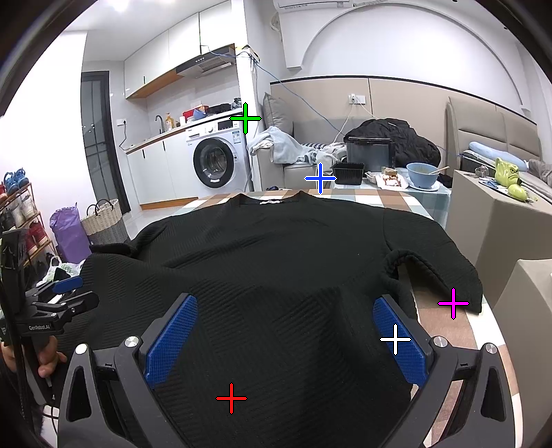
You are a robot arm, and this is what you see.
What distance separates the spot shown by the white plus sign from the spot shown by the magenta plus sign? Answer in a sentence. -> From the spot shown by the white plus sign to the spot shown by the magenta plus sign it is 192 millimetres.
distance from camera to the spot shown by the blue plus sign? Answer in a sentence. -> Relative to the camera, the spot shown by the blue plus sign sits at a depth of 1690 millimetres.
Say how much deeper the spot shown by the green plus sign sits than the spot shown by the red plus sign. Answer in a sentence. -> The difference in camera distance, the spot shown by the green plus sign minus the spot shown by the red plus sign, is 1729 millimetres.
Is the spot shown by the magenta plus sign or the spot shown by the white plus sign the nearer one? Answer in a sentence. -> Looking at the spot shown by the magenta plus sign and the spot shown by the white plus sign, what sits nearer the lens is the spot shown by the white plus sign.
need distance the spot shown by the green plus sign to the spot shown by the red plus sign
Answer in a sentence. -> From the spot shown by the green plus sign to the spot shown by the red plus sign it is 2190 millimetres.
